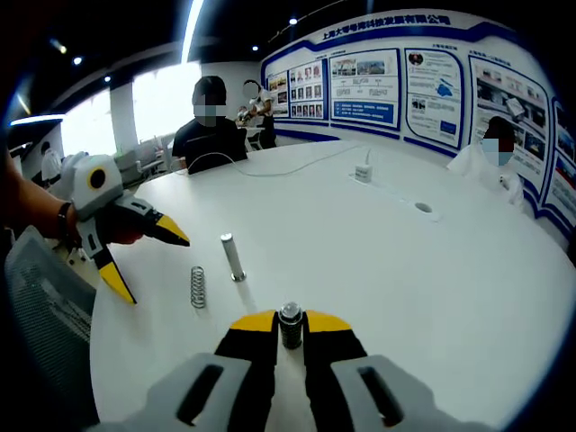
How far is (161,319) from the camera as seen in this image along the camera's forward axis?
0.481 ft

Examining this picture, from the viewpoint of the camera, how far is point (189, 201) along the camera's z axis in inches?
15.23

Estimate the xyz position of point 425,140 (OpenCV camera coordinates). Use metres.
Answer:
(1.442, -0.878, 1.524)

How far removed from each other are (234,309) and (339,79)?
9.772ft

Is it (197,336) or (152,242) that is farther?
(152,242)

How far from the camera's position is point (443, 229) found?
259 millimetres

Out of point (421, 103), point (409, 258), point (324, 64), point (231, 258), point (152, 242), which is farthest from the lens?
point (324, 64)

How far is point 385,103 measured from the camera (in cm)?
173.3

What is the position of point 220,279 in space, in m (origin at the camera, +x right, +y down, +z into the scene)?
(-0.082, 0.066, 0.201)

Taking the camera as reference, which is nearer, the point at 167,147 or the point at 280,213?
the point at 280,213

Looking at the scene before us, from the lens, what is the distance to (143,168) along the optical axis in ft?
9.21

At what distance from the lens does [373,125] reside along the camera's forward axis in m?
2.04

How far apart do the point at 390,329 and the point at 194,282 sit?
0.20 meters

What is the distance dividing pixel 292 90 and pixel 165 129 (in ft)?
9.79

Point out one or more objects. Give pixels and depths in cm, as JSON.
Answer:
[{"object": "spring-clad pin", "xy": [290, 316], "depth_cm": 10.4}]

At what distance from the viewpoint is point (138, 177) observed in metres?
3.20

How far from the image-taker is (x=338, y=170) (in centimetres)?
51.4

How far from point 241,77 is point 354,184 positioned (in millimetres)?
4986
